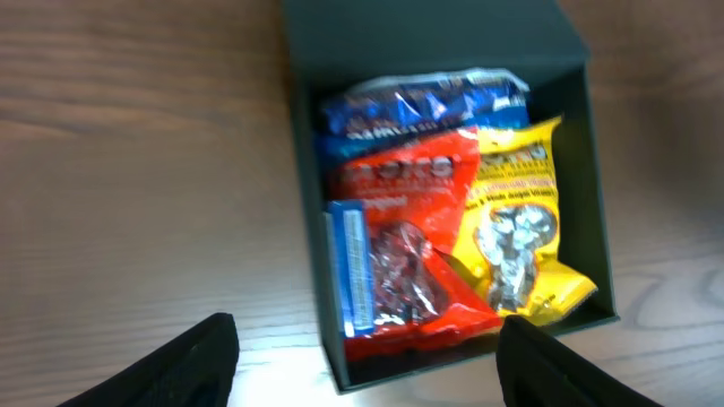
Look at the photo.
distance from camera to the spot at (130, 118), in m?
~0.254 m
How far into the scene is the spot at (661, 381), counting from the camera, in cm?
~36.0 cm
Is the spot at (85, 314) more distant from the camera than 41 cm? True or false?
false
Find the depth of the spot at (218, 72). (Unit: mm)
~268 mm
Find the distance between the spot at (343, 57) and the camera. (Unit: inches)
~8.2 in
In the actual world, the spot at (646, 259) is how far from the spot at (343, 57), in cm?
~35.3 cm
